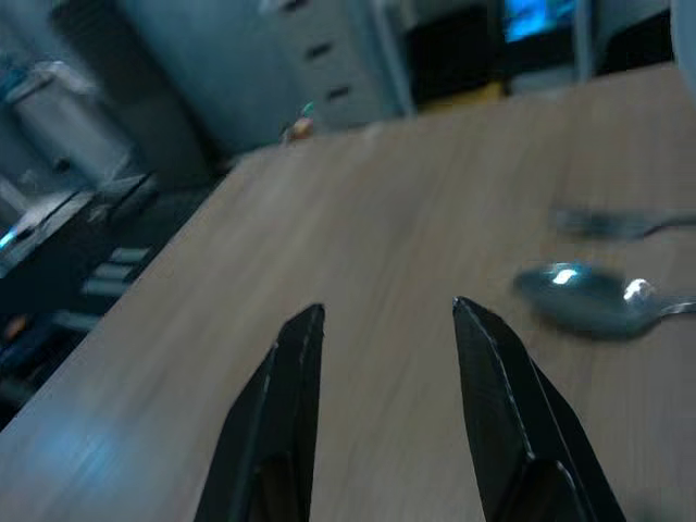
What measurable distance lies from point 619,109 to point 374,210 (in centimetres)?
22.0

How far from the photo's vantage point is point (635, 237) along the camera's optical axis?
26.9 cm

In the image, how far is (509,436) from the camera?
0.070 meters

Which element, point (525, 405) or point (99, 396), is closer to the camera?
point (525, 405)

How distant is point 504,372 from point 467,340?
0.71 inches

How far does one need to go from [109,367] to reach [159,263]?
14.2 centimetres

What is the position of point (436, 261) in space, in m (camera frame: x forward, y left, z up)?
(0.324, -0.060, 0.000)

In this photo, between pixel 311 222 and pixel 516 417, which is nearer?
pixel 516 417

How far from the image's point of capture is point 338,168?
50.5 cm

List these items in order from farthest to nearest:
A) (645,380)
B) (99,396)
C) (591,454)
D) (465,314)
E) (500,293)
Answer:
(99,396) > (500,293) > (645,380) > (465,314) > (591,454)

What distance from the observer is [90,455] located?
1.088ft

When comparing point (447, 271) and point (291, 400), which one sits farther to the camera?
point (447, 271)

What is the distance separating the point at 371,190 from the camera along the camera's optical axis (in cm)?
43.9

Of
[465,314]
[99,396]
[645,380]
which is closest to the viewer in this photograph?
[465,314]

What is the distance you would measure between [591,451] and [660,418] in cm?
17.0

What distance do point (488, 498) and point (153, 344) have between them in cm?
38.0

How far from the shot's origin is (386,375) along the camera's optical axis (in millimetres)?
269

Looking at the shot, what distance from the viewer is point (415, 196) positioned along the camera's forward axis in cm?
40.0

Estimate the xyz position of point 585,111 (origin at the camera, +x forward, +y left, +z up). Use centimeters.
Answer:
(38.9, -20.2, 13.0)

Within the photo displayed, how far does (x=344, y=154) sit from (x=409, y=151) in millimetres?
92

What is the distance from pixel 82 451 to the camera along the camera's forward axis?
33.8cm

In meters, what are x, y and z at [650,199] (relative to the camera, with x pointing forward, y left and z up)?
(0.286, -0.191, 0.040)

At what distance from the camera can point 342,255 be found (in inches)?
14.98
